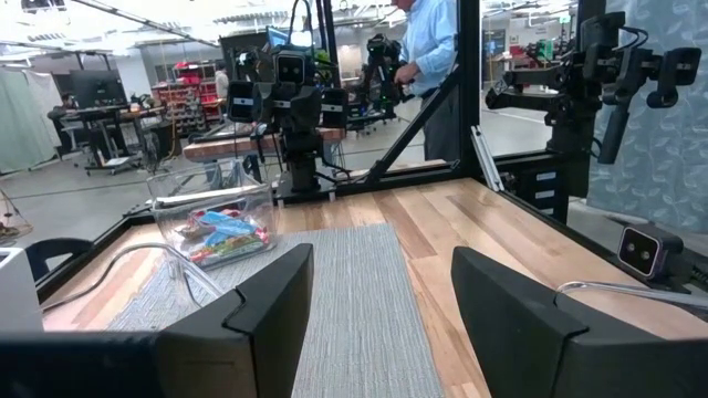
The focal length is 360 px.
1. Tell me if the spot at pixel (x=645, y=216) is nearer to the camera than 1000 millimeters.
Nope.
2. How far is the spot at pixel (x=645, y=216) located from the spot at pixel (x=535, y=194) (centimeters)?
I'd say 167.2 centimeters.
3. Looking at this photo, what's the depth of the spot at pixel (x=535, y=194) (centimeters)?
82.1 centimeters from the camera.
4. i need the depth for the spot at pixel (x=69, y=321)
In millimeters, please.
Its depth is about 449 millimeters.
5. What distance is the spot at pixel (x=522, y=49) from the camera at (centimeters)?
Looks like 386.9 centimeters.
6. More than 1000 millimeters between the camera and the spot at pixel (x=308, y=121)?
Nope.
